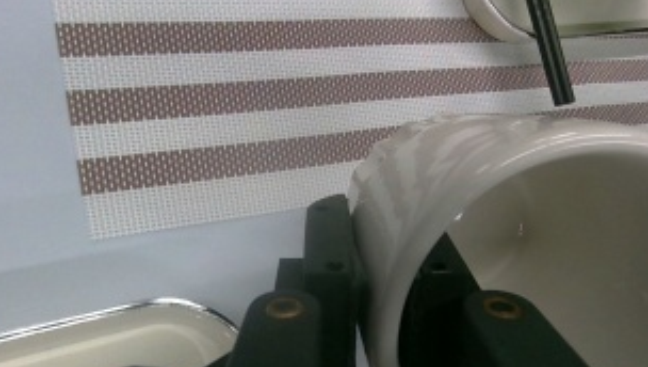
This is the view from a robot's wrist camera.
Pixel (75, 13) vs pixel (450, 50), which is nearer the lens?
Pixel (75, 13), by the look of it.

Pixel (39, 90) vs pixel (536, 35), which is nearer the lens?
Pixel (39, 90), by the look of it.

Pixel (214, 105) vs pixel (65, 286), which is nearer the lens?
Pixel (65, 286), by the look of it.

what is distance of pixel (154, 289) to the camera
The camera is 5.9 inches from pixel (154, 289).

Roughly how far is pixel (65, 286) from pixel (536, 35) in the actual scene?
Just about 7.8 inches.

